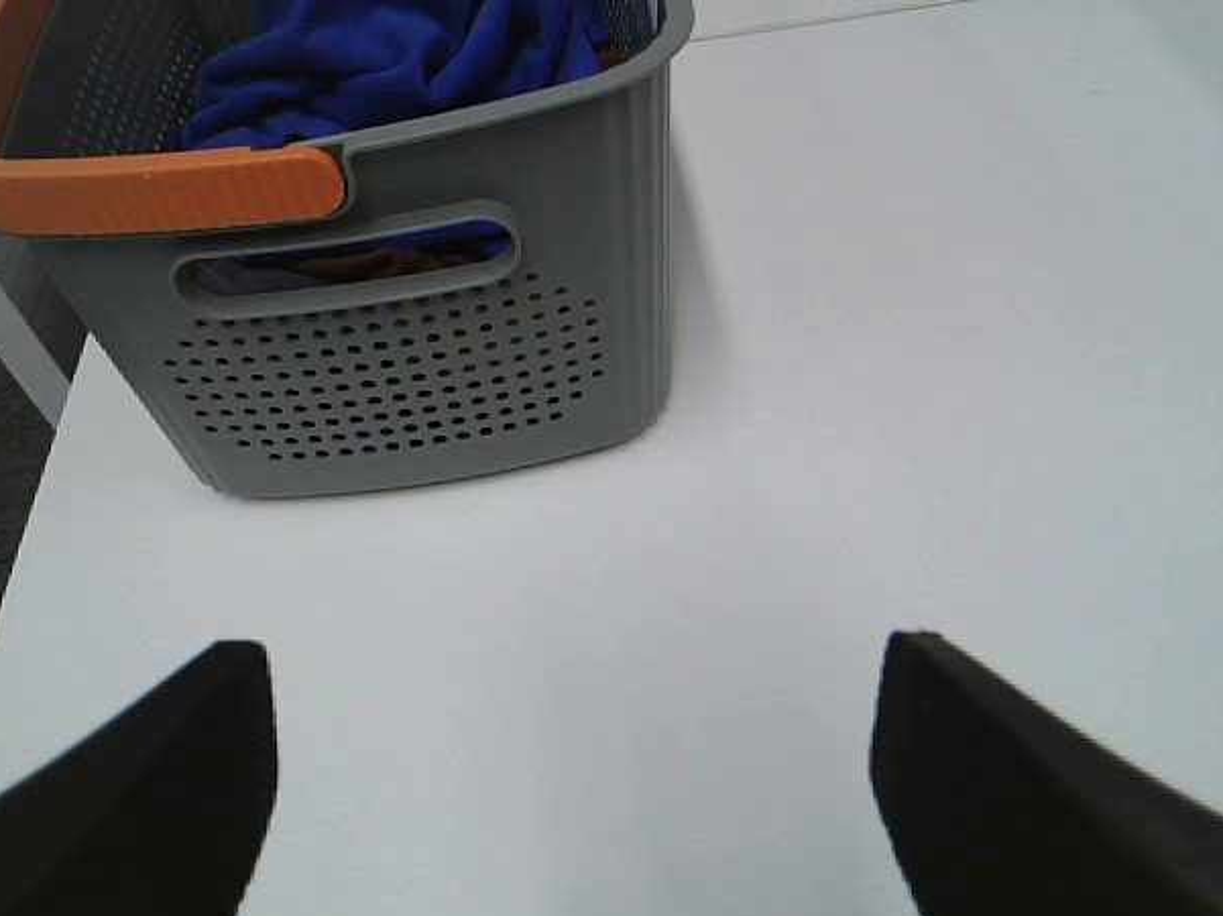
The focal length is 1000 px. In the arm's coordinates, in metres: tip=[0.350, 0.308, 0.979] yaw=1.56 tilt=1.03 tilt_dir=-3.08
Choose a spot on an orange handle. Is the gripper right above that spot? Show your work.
Orange handle: pixel (129, 184)
Spot straight below the gripper: below the image
Offset right in the image ≈ -0.143 m
Offset up in the image ≈ 0.204 m
Image right, in the arm's axes = (cos(yaw), sin(yaw)) = (cos(1.56), sin(1.56)) = (0.011, 1.000)
Image up, in the arm's axes = (-sin(yaw), cos(yaw)) = (-1.000, 0.011)
Move = offset right · image right + offset up · image up = -0.143 · (0.011, 1.000) + 0.204 · (-1.000, 0.011) = (-0.206, -0.141) m
Goal = tip + move = (0.350, 0.308) + (-0.206, -0.141) = (0.144, 0.167) m
Length of the move = √((-0.206)² + (-0.141)²) = 0.250 m
Lined up (within 0.02 m)? 0.250 ≥ 0.02, so no
